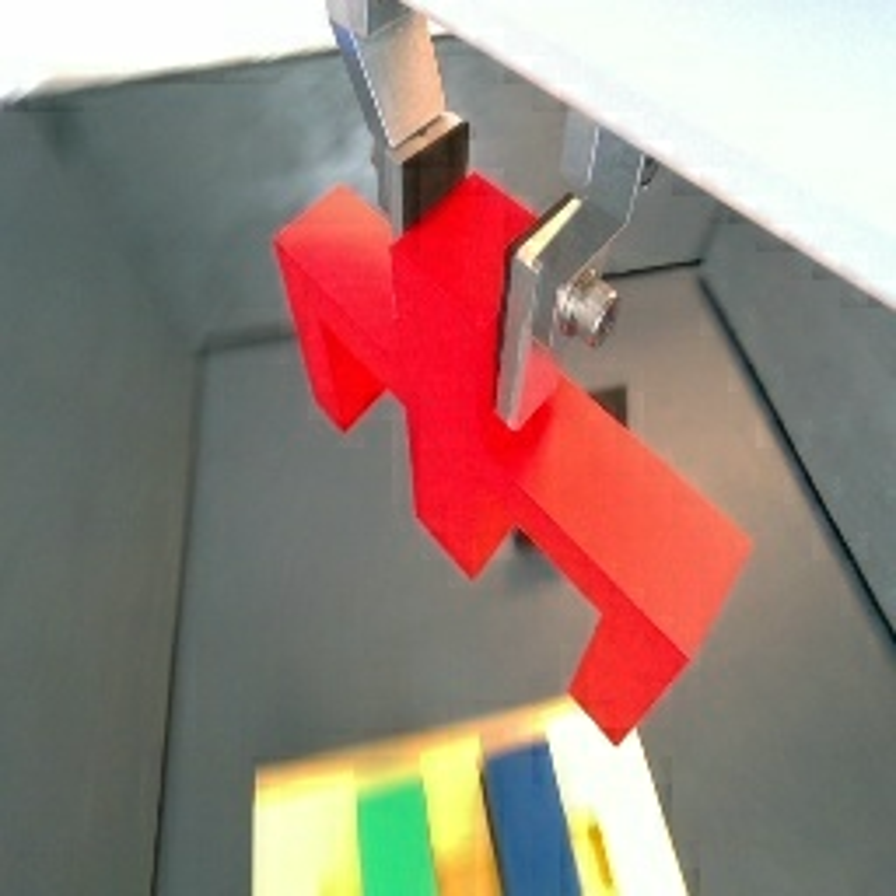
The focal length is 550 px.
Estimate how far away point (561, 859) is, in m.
0.28
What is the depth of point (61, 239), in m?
0.47
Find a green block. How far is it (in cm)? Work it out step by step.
Pixel: (393, 831)
Endpoints: (361, 844), (427, 835)
Apparent size = √((427 − 361)² + (844 − 835)²) = 67 px
True size ≈ 3.4 cm
Depth = focal length × true size / apparent size = 550 × 3.4 / 67 = 27.9 cm
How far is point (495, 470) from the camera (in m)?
0.16
